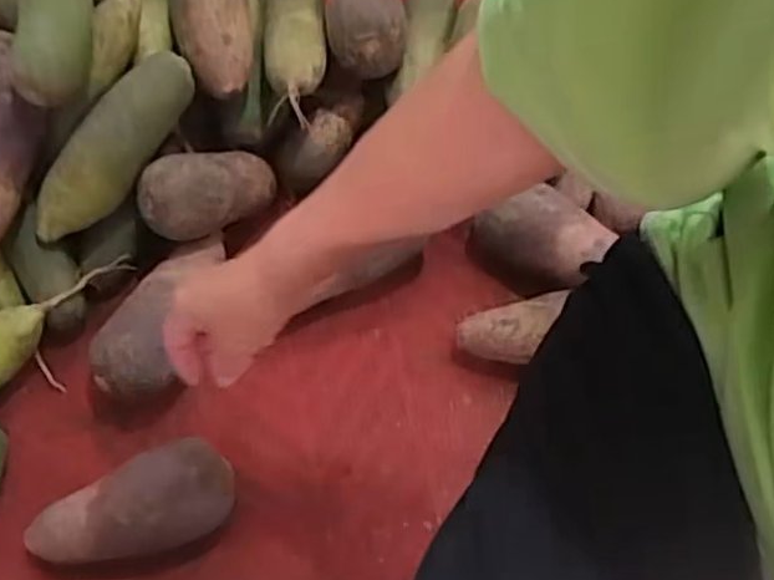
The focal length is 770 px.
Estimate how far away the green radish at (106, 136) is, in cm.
66.4
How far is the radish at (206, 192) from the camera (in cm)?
71.5
